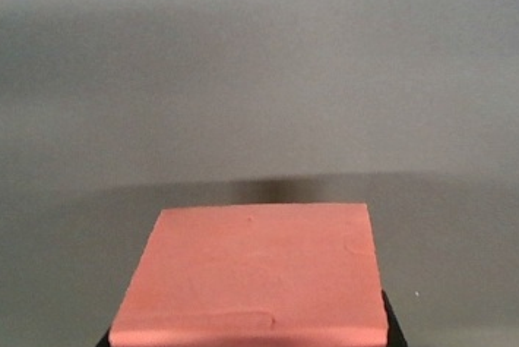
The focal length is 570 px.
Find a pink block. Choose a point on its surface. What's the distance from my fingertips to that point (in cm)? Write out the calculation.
Where the fingertips would meet: at (260, 312), depth ≈ 16.4 cm
Pink block: at (250, 327), depth ≈ 11.8 cm
Forward = object depth - fingertip depth = 11.8 - 16.4 = -4.6 cm
Right of the fingertips ≈ 0.1 cm
Down from the fingertips ≈ -1.3 cm
Total distance = √(forward² + right² + down²) = √((-4.6)² + 0.1² + (-1.3)²) = 4.8 cm
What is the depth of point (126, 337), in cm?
11.7
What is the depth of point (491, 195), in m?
0.210
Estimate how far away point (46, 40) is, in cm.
19.4
